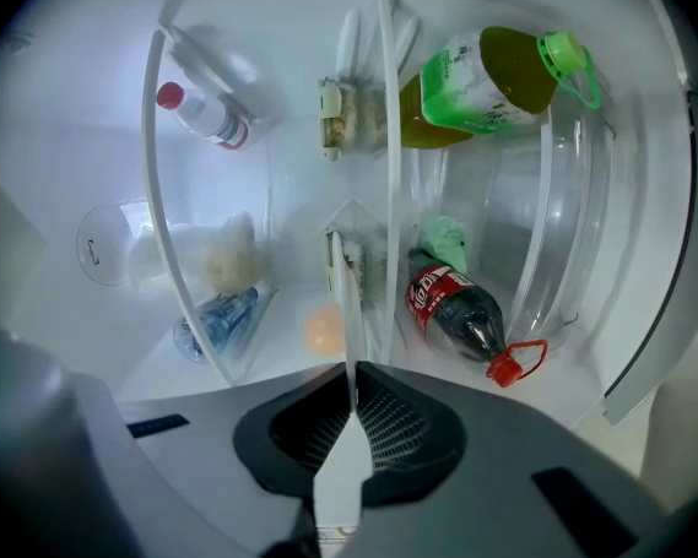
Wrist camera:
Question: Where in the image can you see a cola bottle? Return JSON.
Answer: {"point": [460, 313]}

